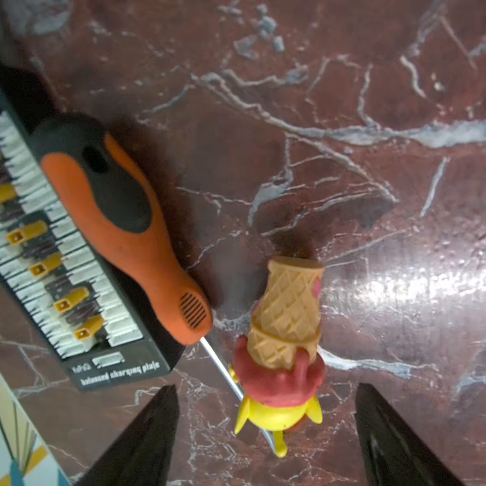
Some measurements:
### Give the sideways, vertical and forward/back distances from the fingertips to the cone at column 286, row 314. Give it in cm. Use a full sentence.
The gripper-frame move from the fingertips to the cone at column 286, row 314 is 0.8 centimeters right, 1.7 centimeters up and 2.0 centimeters forward.

